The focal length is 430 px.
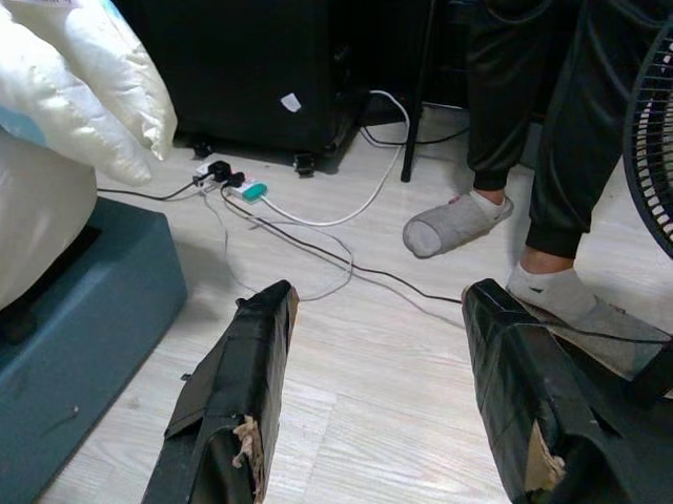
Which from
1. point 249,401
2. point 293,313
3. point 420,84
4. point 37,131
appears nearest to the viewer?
point 249,401

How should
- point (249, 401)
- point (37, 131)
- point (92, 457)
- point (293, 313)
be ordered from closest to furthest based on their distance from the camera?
point (249, 401) → point (293, 313) → point (37, 131) → point (92, 457)

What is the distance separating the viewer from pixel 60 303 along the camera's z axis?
0.49 metres

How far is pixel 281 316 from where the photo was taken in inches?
3.45

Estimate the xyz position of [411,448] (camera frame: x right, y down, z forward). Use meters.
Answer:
(0.100, 0.277, 0.577)

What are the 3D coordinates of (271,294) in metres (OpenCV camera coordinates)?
(-0.014, 0.010, 0.089)

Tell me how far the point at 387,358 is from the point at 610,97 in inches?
18.79

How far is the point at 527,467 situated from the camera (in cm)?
6.8

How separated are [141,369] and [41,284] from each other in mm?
228

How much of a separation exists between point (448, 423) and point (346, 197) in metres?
0.54

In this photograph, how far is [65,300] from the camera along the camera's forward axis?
1.613 ft

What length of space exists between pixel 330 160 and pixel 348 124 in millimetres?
99

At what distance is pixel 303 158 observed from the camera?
102.1cm

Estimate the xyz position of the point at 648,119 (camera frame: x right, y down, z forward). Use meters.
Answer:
(0.285, -0.115, 0.393)

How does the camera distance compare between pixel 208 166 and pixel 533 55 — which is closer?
pixel 533 55

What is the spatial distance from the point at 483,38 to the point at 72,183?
0.60 metres

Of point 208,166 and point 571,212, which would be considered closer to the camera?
point 571,212

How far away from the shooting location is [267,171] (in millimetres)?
1061

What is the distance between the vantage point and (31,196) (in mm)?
415

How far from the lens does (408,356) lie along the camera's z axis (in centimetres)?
68.9

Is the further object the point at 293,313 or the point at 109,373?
the point at 109,373

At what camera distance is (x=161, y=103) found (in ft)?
1.45

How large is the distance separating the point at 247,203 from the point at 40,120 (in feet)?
2.04
